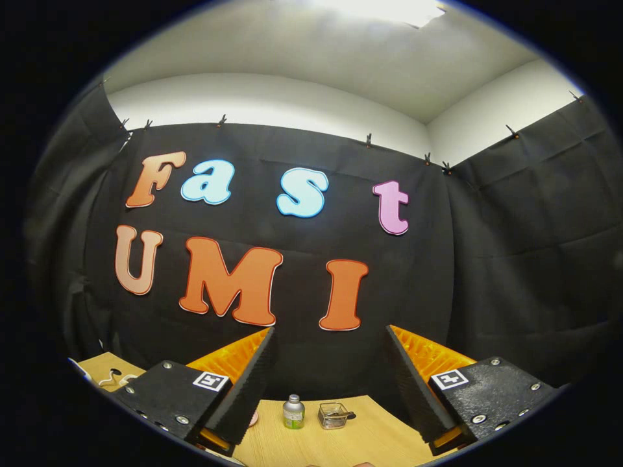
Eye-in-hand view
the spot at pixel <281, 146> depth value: 84.0 centimeters
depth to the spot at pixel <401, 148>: 140.8 centimeters
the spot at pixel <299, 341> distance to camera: 60.1 centimeters
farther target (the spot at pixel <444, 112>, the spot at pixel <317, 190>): The spot at pixel <444, 112>
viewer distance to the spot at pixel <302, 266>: 67.6 centimeters
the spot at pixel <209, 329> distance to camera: 56.5 centimeters
